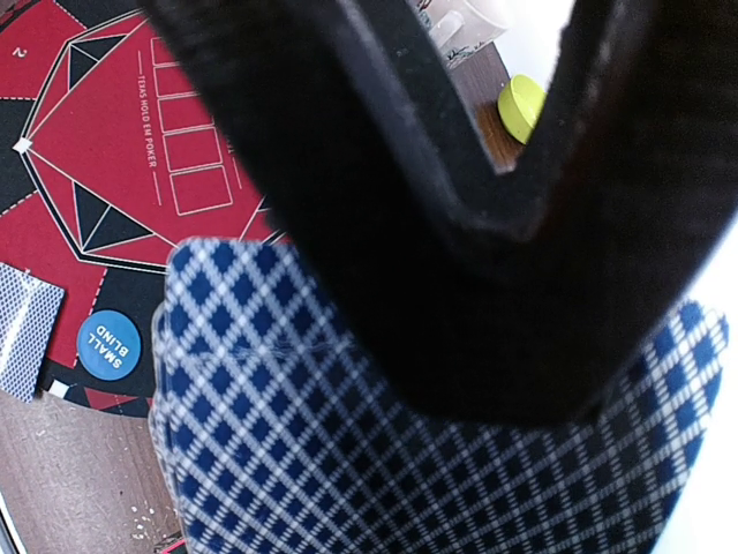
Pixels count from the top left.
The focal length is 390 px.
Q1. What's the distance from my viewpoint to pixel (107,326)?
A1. Around 9.0 inches.

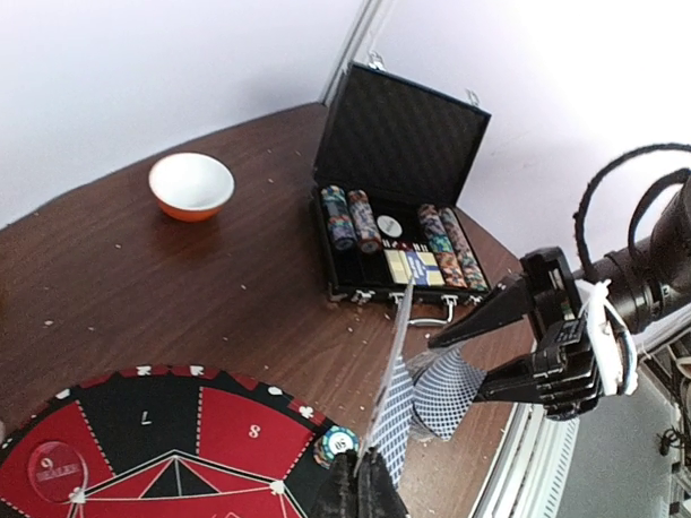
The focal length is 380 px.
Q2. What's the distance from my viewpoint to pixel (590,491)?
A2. Around 18.0 inches.

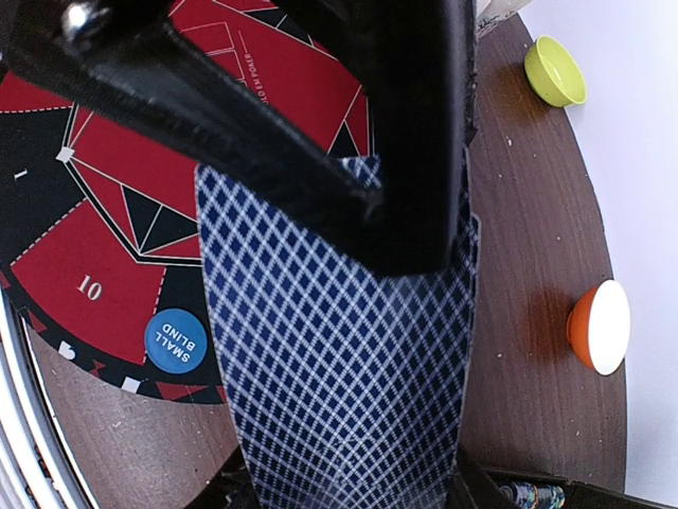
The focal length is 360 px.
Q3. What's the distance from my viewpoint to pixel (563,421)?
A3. Around 14.9 inches.

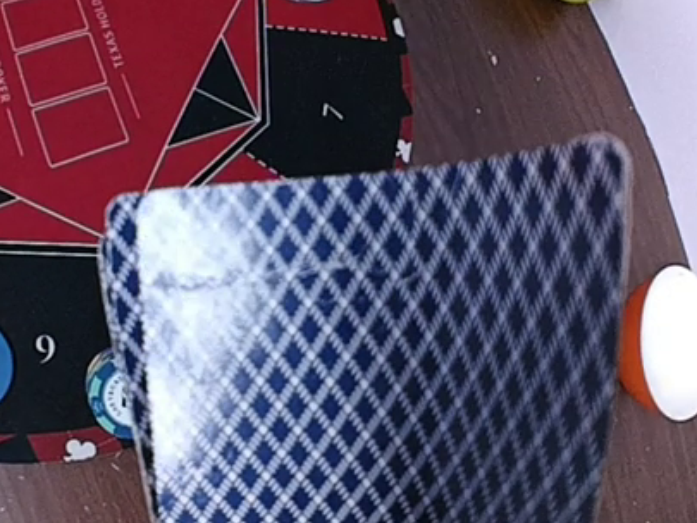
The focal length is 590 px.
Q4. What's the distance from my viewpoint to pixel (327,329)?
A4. Around 2.5 inches.

